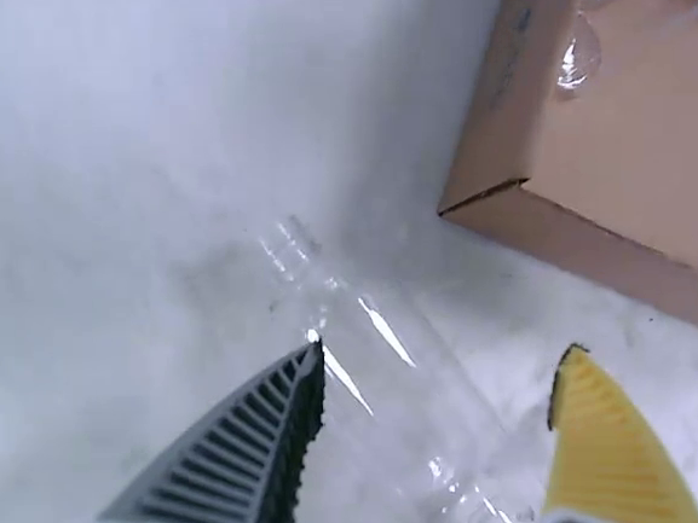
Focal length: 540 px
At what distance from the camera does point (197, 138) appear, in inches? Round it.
7 in
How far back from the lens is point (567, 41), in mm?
138 mm
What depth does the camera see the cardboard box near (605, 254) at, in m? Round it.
0.17 m
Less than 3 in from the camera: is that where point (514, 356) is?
no
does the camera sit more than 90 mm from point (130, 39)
yes
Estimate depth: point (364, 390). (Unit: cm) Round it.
18 cm
